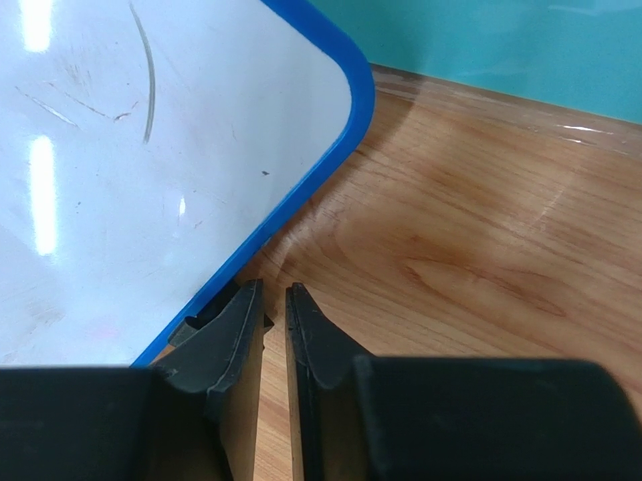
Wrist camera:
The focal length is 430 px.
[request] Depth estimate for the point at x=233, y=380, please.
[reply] 6.9 centimetres
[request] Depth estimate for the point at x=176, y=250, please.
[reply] 16.1 centimetres
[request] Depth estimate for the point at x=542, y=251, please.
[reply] 13.0 centimetres
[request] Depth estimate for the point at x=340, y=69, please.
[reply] 12.4 centimetres
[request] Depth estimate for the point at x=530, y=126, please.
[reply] 12.1 centimetres
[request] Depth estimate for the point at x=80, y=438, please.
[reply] 2.9 centimetres
